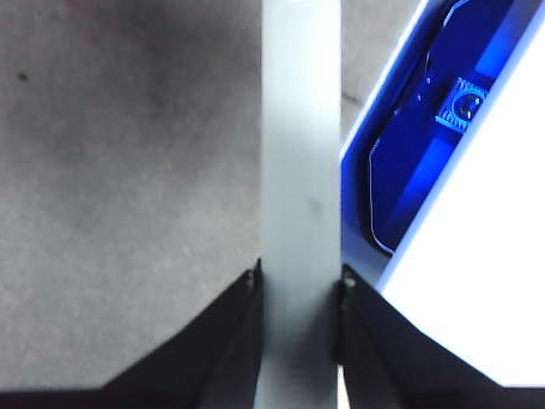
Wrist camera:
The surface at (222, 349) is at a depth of 9.4 cm.
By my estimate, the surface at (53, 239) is 27.9 cm from the camera.
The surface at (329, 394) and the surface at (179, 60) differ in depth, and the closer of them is the surface at (329, 394).
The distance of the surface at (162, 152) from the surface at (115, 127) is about 2.6 cm.
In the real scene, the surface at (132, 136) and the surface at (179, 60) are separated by 4.3 cm, point to point.
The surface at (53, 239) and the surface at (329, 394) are 20.1 cm apart.
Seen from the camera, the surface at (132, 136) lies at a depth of 26.5 cm.
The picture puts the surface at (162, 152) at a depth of 26.5 cm.
